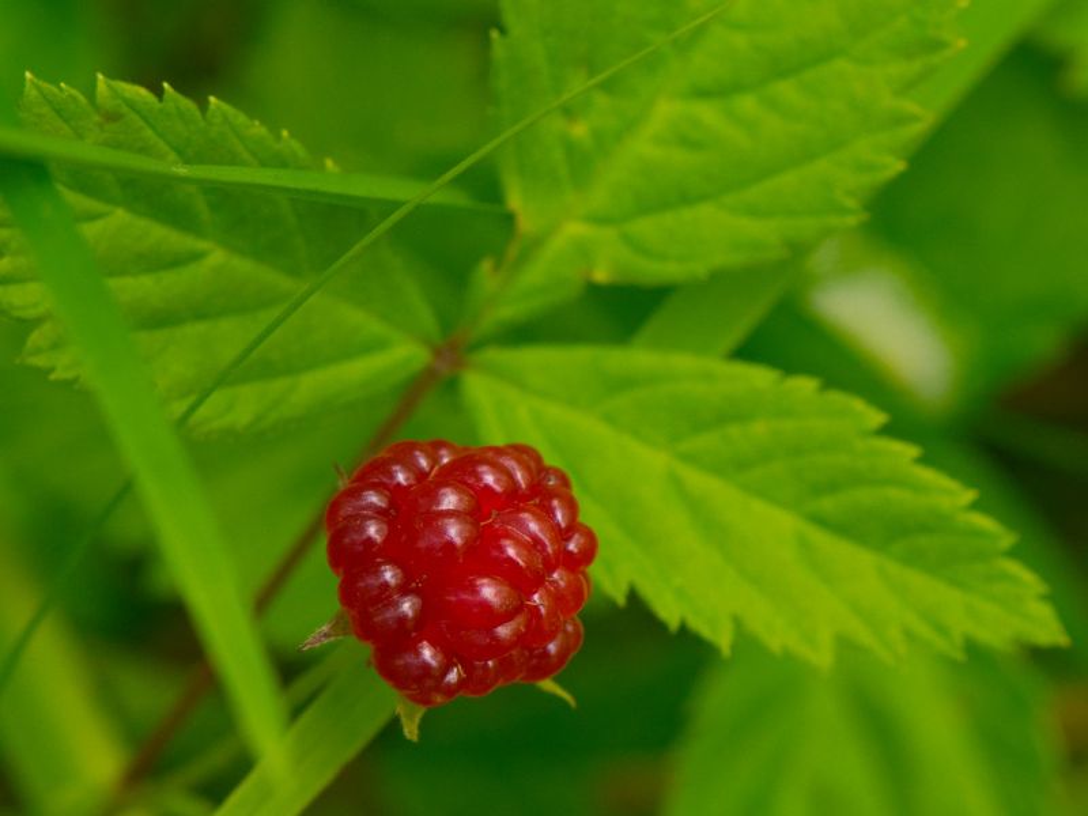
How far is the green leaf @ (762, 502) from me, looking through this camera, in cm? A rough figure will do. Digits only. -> 11
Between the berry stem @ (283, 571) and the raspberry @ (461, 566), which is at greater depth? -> berry stem
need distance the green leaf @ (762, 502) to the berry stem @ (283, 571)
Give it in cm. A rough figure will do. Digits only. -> 3
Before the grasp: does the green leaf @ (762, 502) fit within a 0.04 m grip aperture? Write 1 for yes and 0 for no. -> 1
